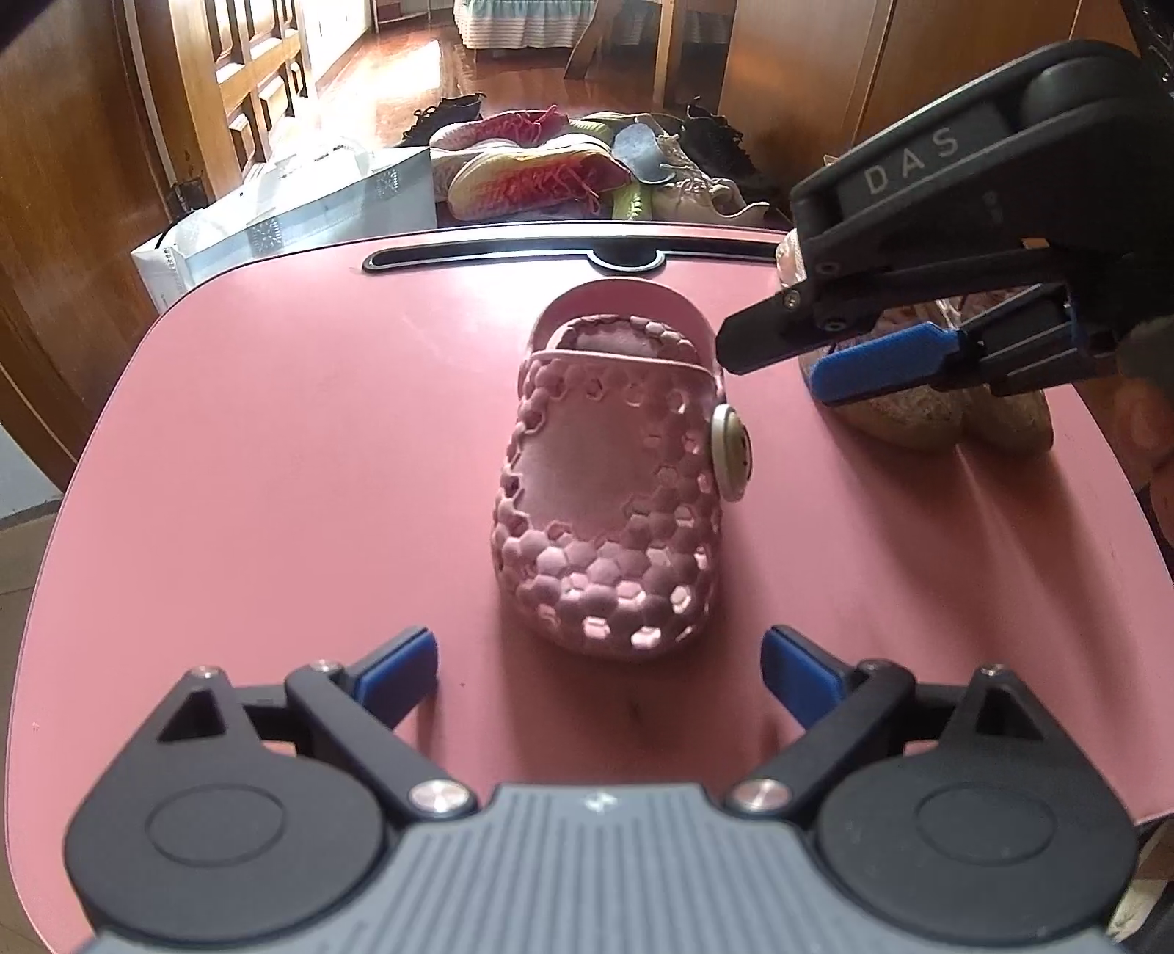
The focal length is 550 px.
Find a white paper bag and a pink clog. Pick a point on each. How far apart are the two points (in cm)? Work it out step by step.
White paper bag: at (293, 213), depth ≈ 30.7 cm
Pink clog: at (613, 483), depth ≈ 14.7 cm
Difference across the image ≈ 30.0 cm
Depth difference = 30.7 - 14.7 = 16.0 cm
Straight-line distance = √(difference across the image² + depth difference²) = √(30.0² + 16.0²) = 34.0 cm
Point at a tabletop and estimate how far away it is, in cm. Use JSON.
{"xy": [293, 478], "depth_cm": 19.0}
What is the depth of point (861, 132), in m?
0.480
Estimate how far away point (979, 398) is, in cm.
20.0
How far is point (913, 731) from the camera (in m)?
0.081
